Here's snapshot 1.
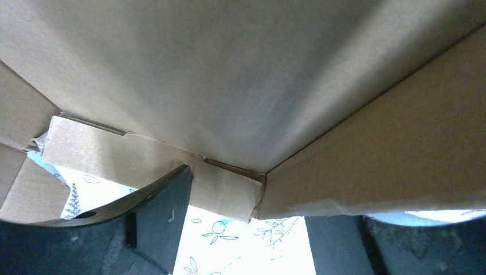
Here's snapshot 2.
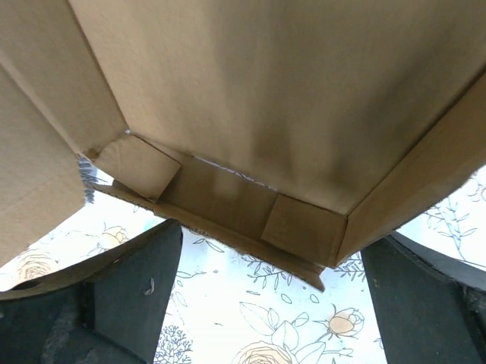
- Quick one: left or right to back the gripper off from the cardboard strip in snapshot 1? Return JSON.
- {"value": "left"}
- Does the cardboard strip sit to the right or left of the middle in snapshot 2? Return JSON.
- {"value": "left"}
